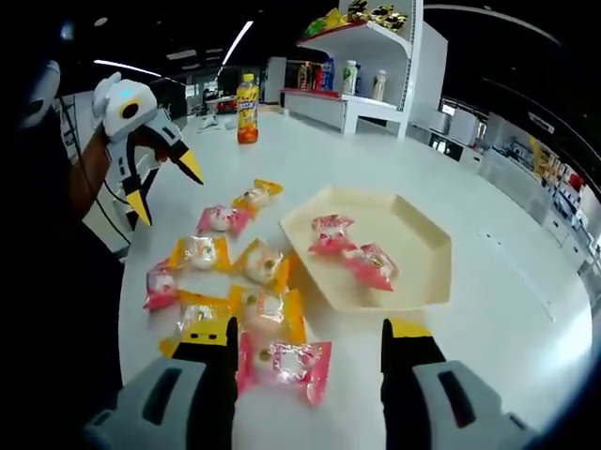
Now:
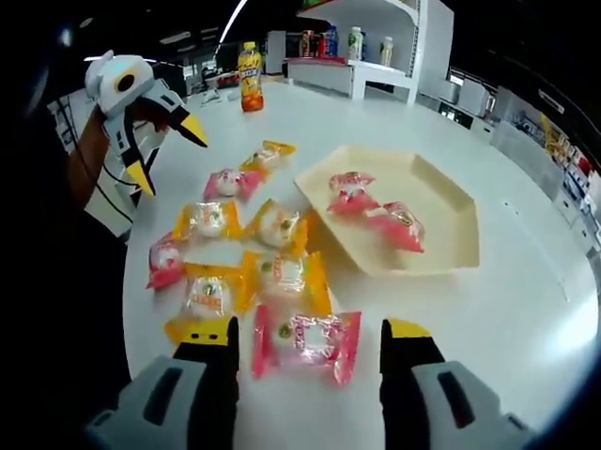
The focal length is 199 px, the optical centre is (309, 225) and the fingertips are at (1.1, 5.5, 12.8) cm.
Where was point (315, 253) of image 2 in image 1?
[294, 290]
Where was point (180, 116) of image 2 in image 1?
[180, 151]
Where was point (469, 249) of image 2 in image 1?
[440, 286]
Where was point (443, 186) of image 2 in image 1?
[421, 225]
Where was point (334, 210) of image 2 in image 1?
[315, 251]
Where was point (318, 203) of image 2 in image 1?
[299, 245]
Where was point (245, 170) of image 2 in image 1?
[236, 207]
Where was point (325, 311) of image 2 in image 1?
[300, 340]
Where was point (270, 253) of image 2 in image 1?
[255, 288]
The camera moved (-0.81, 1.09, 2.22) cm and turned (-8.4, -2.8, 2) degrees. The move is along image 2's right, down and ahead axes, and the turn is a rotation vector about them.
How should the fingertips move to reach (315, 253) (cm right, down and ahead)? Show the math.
Match in image 1: (294, 290)
Lens distortion: small
Corrected for the turn = (294, 290) rotated by (8.4, 2.8, -2) degrees = (306, 259)
Parallax in x = 306 − 315 = -9 px, too small to triangulate
Depth ≈ 15.2 cm
Right of the camera = (x − centre x) × depth / focal length = (315 − 309) × 15.2 / 199 = 0.5 cm
Down from the camera = (y − centre y) × depth / focal length = (253 − 225) × 15.2 / 199 = 2.1 cm
Offset = (right, down, depth) − fingertips = (0.5, 2.1, 15.2) − (1.1, 5.5, 12.8) = (-0.6, -3.4, 2.4) cm
If I closed now, would that point be between the fingertips? no
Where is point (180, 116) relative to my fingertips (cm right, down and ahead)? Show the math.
Match in image 1: (180, 151)
Lens distortion: too large to triangulate
Depth ≈ 17.3 cm
Right of the camera ≈ -15.4 cm
Down from the camera ≈ -13.0 cm
Offset = (right, down, depth) − fingertips = (-15.4, -13.0, 17.3) − (1.1, 5.5, 12.8) = (-16.5, -18.5, 4.5) cm
If I closed now, would that point be between the fingertips? no
